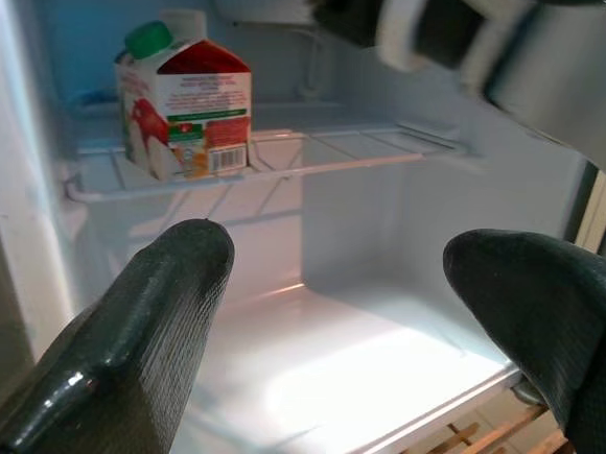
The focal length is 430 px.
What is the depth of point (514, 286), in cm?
8.3
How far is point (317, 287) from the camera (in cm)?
49.0
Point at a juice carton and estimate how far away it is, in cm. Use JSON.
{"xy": [185, 110], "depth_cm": 27.8}
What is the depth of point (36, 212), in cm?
16.4
